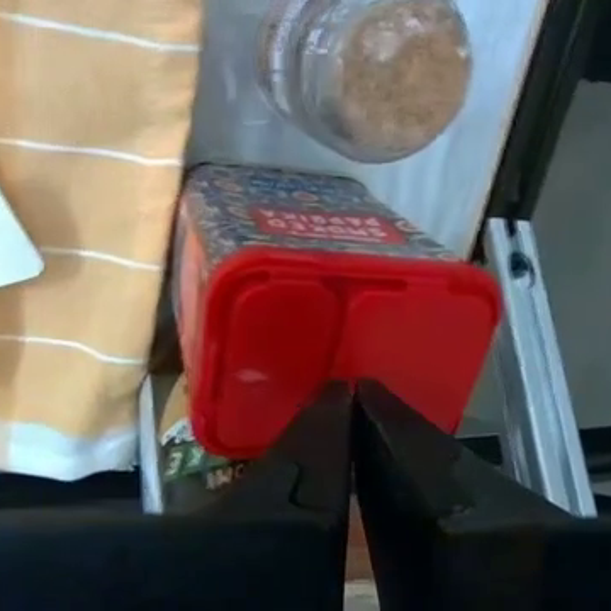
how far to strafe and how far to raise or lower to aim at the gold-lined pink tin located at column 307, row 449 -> Not in the image.
in gripper frame, up/down to the boxy red-lidded tin located at column 326, row 331? -> 0.014 metres up.
